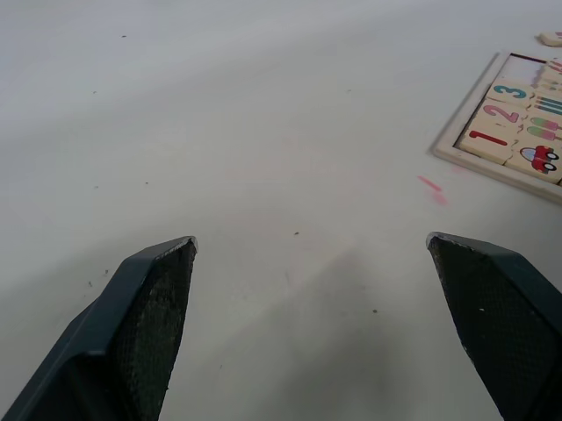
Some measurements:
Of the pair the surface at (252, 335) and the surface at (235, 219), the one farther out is the surface at (235, 219).
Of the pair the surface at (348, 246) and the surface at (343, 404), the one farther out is the surface at (348, 246).
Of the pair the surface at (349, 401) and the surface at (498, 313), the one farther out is the surface at (349, 401).
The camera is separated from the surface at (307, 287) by 5.3 inches.
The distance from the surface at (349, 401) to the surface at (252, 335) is 1.5 inches.
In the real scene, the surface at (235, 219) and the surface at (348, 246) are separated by 2.0 inches, point to point.
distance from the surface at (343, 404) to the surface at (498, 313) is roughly 2.3 inches
